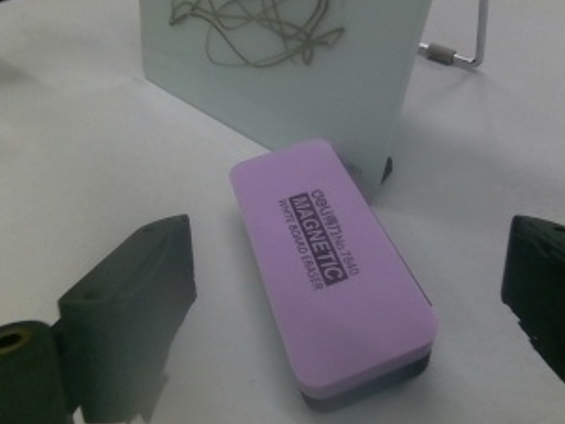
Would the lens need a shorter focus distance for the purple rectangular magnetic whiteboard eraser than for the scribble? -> yes
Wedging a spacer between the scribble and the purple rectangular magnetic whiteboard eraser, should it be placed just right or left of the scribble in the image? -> right
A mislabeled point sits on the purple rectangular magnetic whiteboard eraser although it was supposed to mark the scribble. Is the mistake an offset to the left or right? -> right
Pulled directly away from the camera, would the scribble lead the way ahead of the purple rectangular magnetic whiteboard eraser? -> yes
